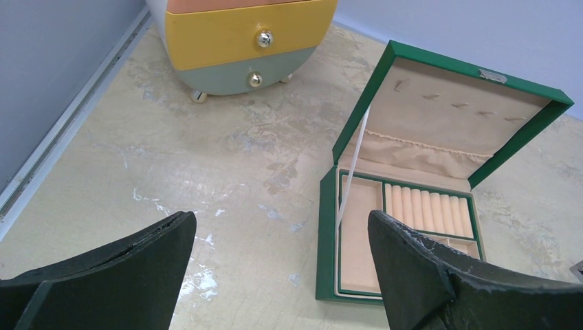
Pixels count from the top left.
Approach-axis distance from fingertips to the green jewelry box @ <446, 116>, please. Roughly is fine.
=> The green jewelry box @ <446, 116>: 21 cm.
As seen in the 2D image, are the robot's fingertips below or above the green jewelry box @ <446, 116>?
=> In the 2D image, the robot's fingertips are below the green jewelry box @ <446, 116>.
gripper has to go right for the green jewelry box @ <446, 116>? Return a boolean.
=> true
